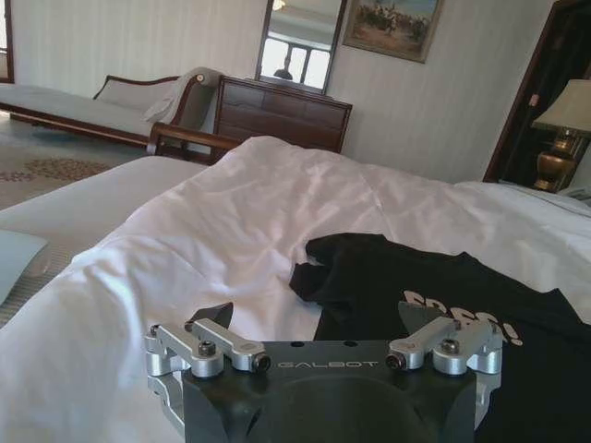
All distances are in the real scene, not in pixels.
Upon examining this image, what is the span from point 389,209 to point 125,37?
3536 millimetres

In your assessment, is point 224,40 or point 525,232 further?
point 224,40

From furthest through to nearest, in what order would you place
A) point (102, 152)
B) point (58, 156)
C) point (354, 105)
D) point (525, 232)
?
point (354, 105), point (102, 152), point (58, 156), point (525, 232)

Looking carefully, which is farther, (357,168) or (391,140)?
(391,140)

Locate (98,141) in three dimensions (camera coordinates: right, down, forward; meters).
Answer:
(-1.920, -0.823, 3.495)

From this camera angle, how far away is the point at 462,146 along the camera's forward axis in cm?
359.8

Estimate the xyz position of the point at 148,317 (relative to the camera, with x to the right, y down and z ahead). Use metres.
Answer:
(-0.151, 0.093, 0.368)

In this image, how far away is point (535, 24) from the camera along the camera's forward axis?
3234mm

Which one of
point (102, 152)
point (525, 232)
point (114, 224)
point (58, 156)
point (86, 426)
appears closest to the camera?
point (86, 426)

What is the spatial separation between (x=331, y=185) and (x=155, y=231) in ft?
2.248

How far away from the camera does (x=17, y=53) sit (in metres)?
3.490

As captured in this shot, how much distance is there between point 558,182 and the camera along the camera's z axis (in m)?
2.401

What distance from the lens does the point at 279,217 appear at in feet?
2.408

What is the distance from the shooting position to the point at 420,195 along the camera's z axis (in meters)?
1.247

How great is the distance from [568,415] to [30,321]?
1.697ft

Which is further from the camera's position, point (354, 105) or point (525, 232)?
point (354, 105)

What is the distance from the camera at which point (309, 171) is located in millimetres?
1255

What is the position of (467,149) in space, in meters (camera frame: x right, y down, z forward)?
(1.697, -0.764, 3.605)

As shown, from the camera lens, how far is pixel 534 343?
502 mm

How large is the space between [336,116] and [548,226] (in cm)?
220.5

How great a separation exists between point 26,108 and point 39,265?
299.4cm

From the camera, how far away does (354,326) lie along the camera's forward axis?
1.344 ft

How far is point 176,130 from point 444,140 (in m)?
2.762
